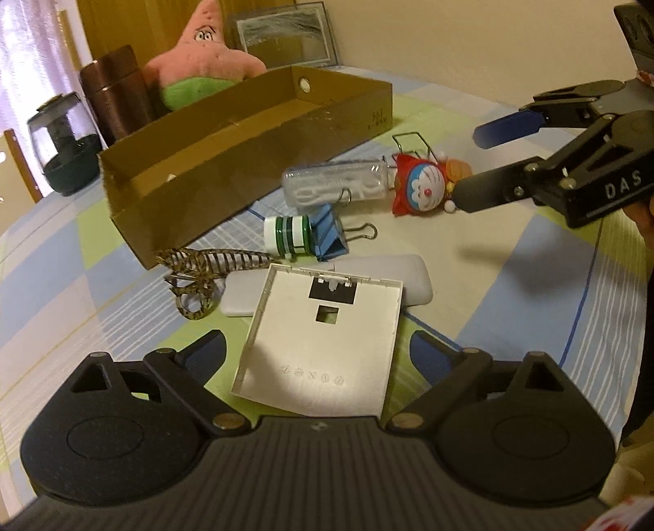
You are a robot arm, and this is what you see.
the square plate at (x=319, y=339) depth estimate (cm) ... 17.7
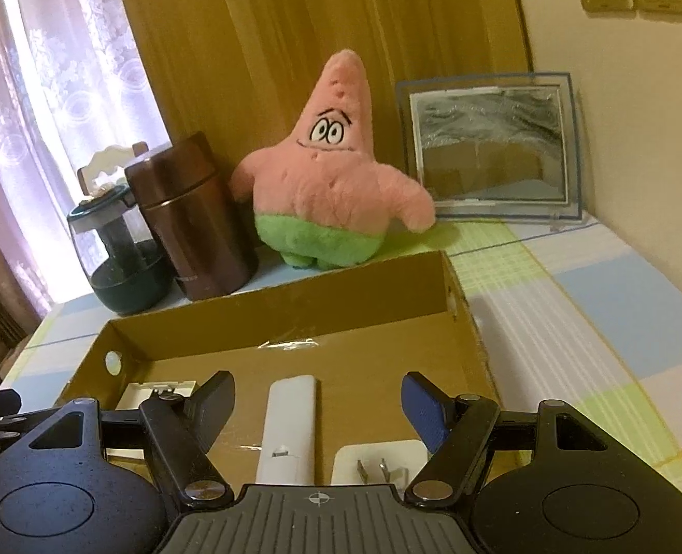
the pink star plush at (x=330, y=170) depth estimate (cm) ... 38.3
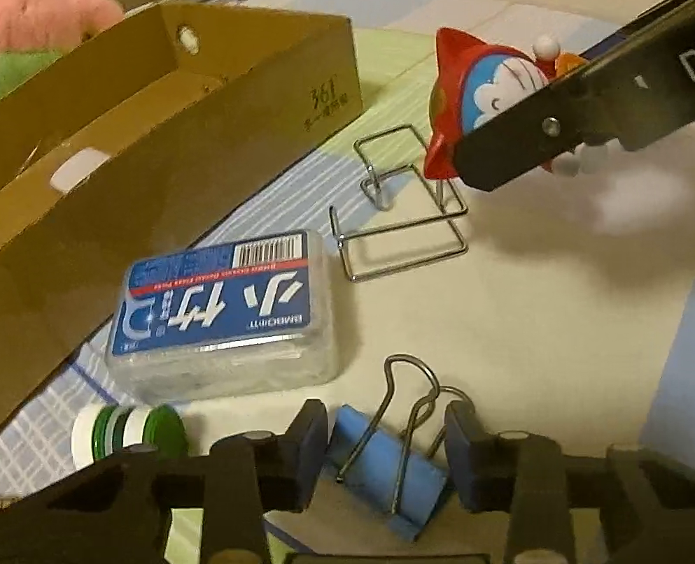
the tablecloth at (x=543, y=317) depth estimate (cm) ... 19.2
